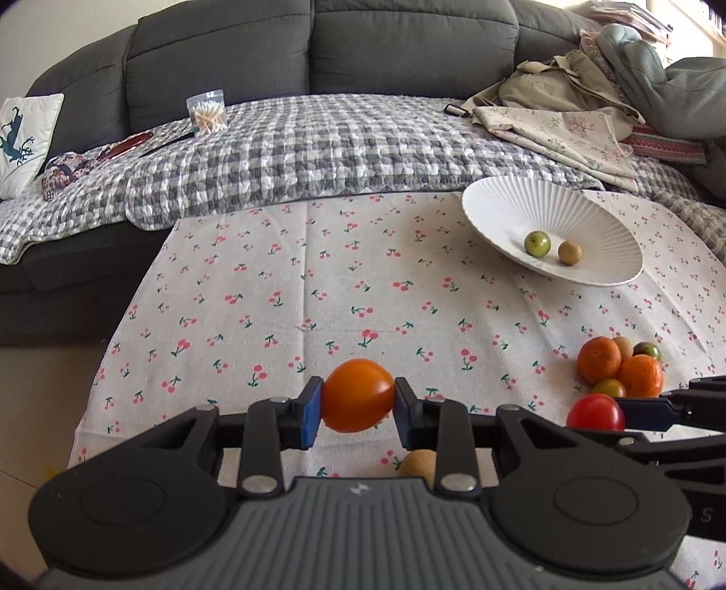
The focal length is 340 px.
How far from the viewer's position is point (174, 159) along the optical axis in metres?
0.413

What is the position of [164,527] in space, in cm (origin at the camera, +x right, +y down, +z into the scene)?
(-3.4, 3.9, 4.2)

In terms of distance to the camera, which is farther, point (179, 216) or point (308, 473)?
point (179, 216)

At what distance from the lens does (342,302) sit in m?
0.285

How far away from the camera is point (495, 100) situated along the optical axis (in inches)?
27.49

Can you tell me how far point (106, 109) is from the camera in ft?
2.253

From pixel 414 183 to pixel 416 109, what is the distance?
13.51 inches

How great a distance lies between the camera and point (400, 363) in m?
0.237

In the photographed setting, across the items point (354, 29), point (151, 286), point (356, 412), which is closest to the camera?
point (356, 412)

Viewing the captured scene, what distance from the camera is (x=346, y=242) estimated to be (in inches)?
13.69

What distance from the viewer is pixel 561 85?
0.570 metres

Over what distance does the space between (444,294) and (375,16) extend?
857 millimetres

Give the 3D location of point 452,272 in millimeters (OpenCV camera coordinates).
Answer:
(86, -30, 302)

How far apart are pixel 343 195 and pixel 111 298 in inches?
17.49

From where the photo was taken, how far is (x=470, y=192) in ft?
1.118

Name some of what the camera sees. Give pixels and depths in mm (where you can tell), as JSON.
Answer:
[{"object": "checked blanket", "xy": [317, 145], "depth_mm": 416}, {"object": "cushion", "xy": [23, 135]}, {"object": "floor", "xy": [41, 399]}, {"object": "grey sofa", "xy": [317, 50], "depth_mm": 718}, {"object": "orange tomato", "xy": [357, 394], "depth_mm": 135}, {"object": "cherry-print tablecloth", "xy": [317, 282], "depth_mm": 304}]

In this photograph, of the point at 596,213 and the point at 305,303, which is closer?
the point at 305,303

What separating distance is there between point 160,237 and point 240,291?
22.1 cm
